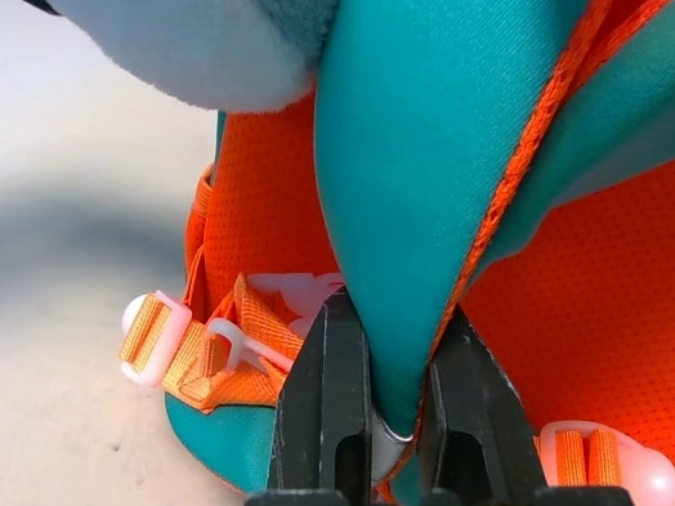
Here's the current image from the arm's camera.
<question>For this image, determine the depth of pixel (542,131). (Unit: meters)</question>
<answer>0.076</answer>
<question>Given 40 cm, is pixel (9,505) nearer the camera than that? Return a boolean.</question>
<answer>True</answer>
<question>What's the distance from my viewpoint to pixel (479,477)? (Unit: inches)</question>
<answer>2.9</answer>
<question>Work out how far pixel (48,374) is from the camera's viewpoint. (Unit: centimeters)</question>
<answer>23.0</answer>
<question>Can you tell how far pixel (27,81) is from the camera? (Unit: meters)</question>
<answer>0.446</answer>
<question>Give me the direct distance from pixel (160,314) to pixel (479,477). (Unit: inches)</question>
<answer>4.7</answer>
